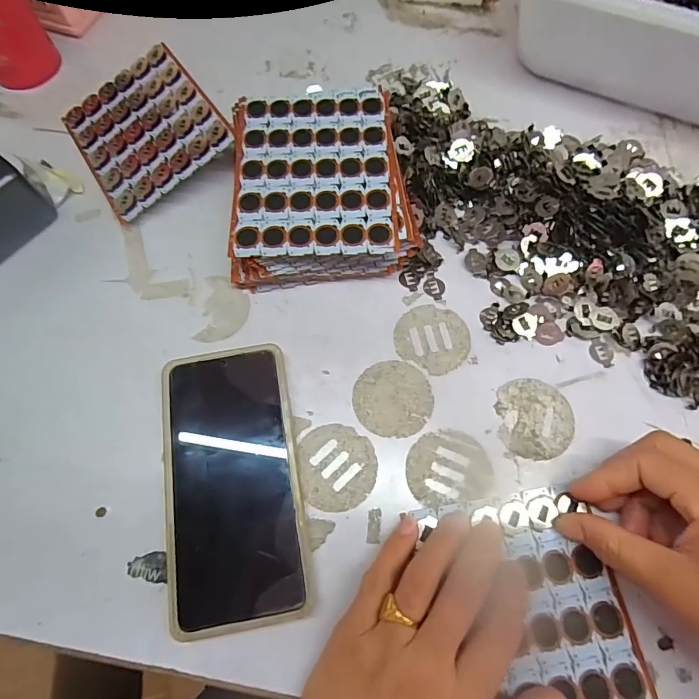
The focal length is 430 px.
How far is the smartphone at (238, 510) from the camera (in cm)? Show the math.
Opposite edges: (209, 352), (247, 628)
Real size parallel to the image plane: about 17.6 cm
Size in pixels = sqrt((247 - 209)^2 + (628 - 352)^2) = 279 px
Distance from the camera = focal length * real size / size in pixels = 430 * 17.6 / 279 = 27.1 cm
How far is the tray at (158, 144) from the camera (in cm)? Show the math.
Opposite edges: (92, 175), (203, 91)
Real size parallel to the image plane: about 11.9 cm
Size in pixels = sqrt((203 - 92)^2 + (175 - 91)^2) = 139 px
Distance from the camera = focal length * real size / size in pixels = 430 * 11.9 / 139 = 36.8 cm
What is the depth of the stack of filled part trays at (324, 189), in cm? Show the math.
Opposite edges: (320, 92), (320, 281)
Real size parallel to the image plane: about 14.9 cm
Size in pixels = 281 - 92 = 189 px
Distance from the camera = focal length * real size / size in pixels = 430 * 14.9 / 189 = 33.9 cm
